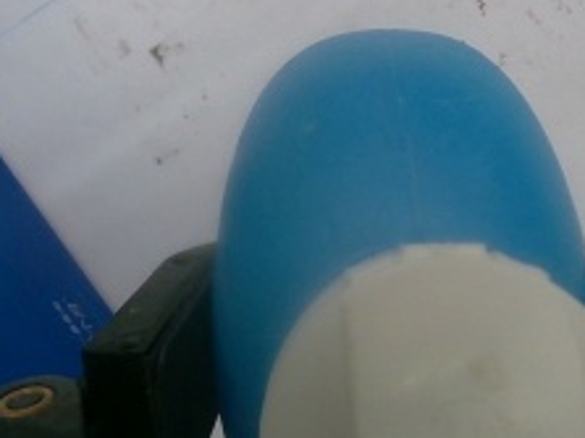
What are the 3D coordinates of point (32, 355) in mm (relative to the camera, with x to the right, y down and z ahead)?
(-76, 41, 177)

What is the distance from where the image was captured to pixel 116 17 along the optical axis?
0.240 meters

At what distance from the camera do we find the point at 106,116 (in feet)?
0.788

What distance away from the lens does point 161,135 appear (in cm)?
23.9

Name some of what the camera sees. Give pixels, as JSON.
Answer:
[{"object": "white cap", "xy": [449, 399]}, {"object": "bottle", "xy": [392, 148]}]

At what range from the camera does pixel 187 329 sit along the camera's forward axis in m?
0.082

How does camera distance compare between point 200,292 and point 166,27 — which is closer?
point 200,292

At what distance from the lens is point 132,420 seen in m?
0.073

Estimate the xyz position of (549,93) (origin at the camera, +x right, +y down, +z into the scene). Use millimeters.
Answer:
(107, -52, 228)

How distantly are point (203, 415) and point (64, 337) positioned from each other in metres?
0.125

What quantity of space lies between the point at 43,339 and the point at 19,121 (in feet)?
0.329

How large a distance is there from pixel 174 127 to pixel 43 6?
7.0 centimetres

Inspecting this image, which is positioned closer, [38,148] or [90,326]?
[90,326]

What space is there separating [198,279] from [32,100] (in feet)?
0.599

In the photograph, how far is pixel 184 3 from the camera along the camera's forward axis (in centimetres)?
23.8

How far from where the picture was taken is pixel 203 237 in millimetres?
238

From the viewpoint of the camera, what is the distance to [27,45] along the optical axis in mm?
242
